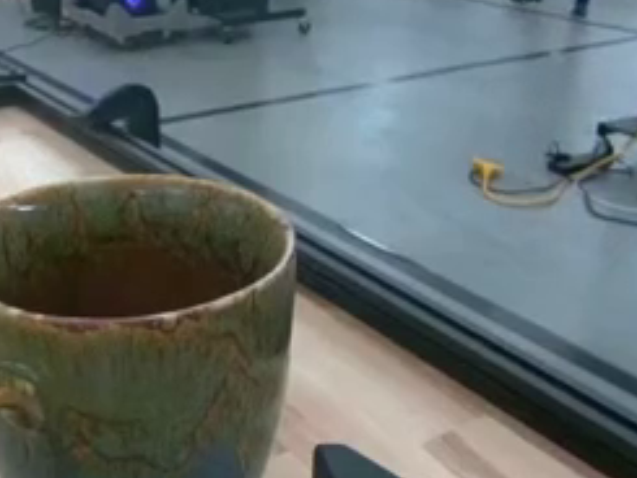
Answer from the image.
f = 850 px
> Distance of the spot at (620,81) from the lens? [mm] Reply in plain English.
The camera is separated from the spot at (620,81) by 4673 mm.
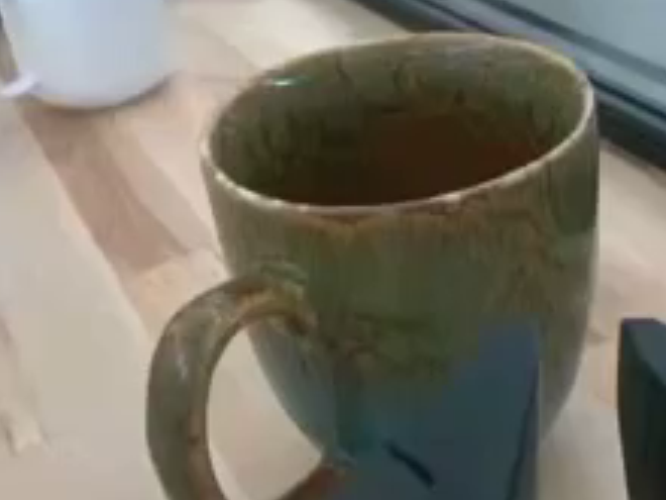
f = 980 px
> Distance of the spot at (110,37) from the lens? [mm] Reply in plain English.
The camera is separated from the spot at (110,37) by 540 mm.
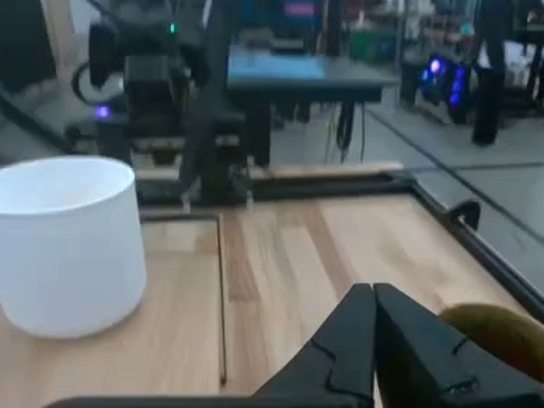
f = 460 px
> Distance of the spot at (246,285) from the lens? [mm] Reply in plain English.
The camera is separated from the spot at (246,285) by 596 mm.
